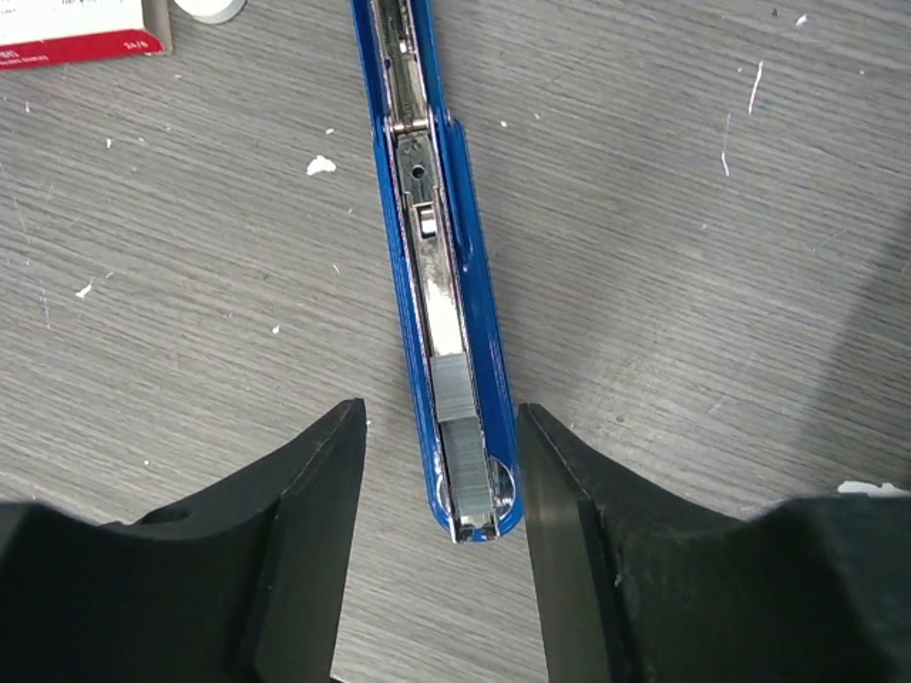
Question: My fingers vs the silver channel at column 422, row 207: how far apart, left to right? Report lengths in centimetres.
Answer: 0.6 centimetres left

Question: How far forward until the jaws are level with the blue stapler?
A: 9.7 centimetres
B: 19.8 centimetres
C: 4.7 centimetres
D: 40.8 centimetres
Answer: C

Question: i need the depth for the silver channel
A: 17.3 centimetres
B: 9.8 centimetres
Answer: A

